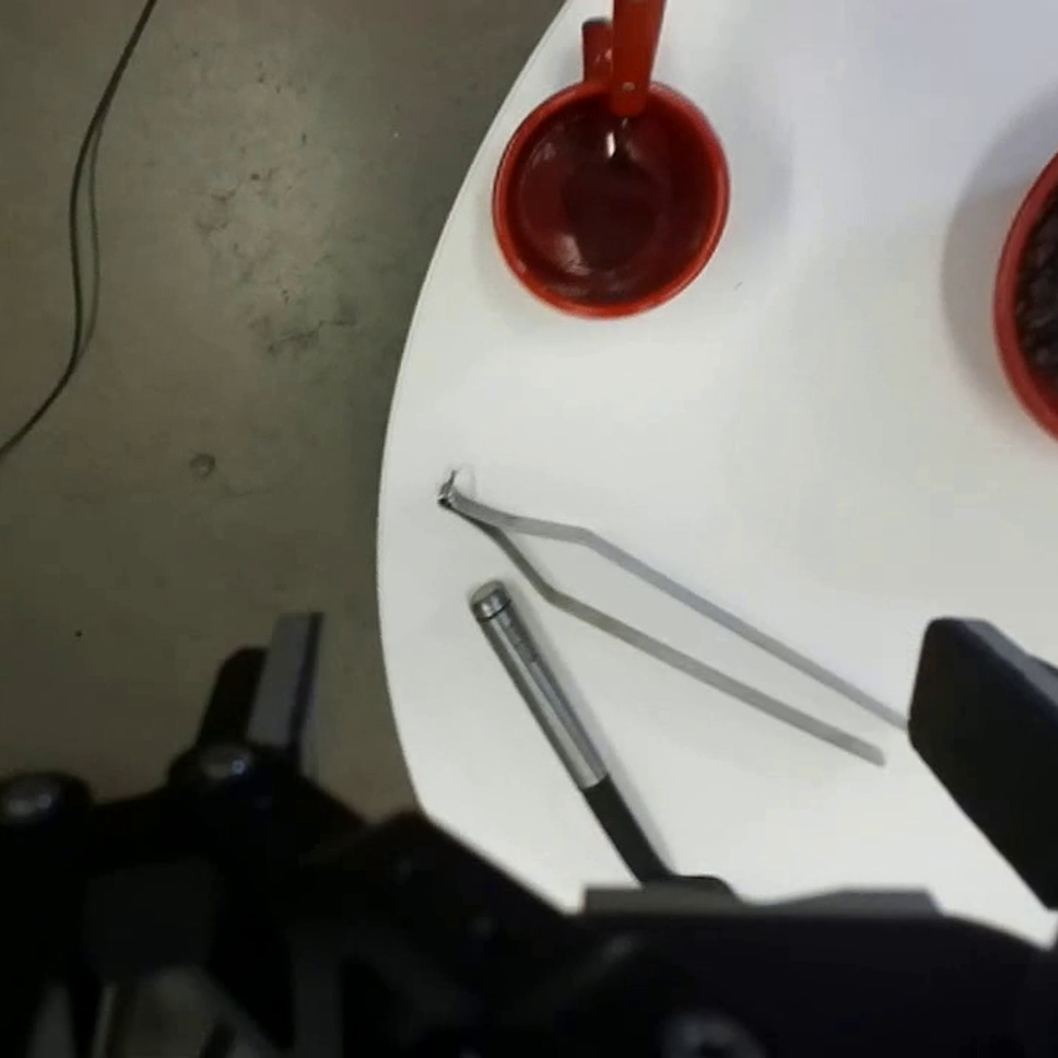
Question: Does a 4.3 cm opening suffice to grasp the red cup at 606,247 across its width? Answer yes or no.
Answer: no

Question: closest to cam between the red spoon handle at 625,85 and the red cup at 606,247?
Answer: red spoon handle

